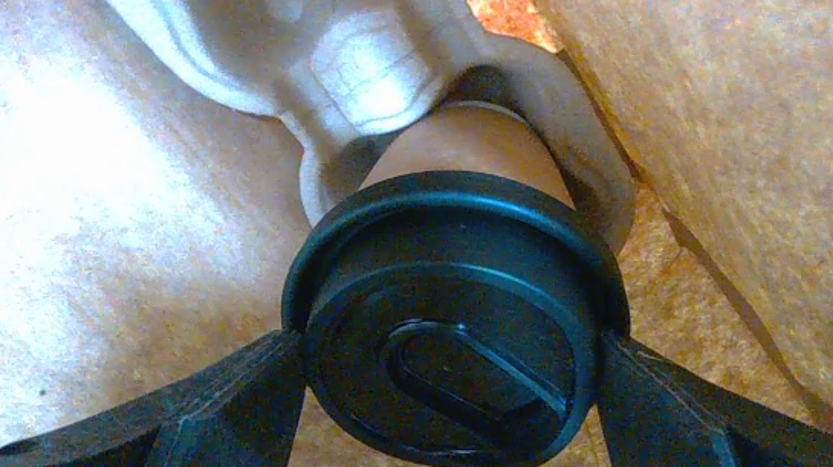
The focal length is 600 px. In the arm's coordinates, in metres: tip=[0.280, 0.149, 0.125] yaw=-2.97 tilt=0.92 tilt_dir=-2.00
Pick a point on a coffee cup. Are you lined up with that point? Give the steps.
Coffee cup: pixel (450, 321)
Where the gripper would land if lowered straight down: (437, 317)
Error right in the picture ~ -0.011 m (as if seen from straight overhead; perspective puts the point's pixel right of the landing spot)
Error up in the picture ~ 0.006 m
Picture right, in the arm's axes = (cos(yaw), sin(yaw)) = (cos(-2.97), sin(-2.97)) = (-0.985, -0.171)
Picture up, in the arm's axes = (-sin(yaw), cos(yaw)) = (0.171, -0.985)
Move = error right * picture right + error up * picture up = -0.011 * (-0.985, -0.171) + 0.006 * (0.171, -0.985) = (0.012, -0.004) m
New position = tip + move = (0.280, 0.149) + (0.012, -0.004) = (0.292, 0.145) m
Distance to move = sqrt(0.012**2 + (-0.004)**2) = 0.013 m
Lined up (within 0.02 m)? 0.013 < 0.02, so yes
